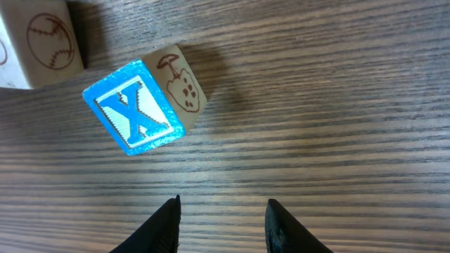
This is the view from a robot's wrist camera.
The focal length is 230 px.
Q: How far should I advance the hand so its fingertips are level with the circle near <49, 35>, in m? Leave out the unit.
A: 0.022
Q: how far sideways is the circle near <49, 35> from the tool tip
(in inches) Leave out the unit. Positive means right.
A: -2.6
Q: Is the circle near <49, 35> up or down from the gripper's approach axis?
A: up
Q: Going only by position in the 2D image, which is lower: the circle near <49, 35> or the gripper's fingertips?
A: the gripper's fingertips
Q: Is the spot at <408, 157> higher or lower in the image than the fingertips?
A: higher
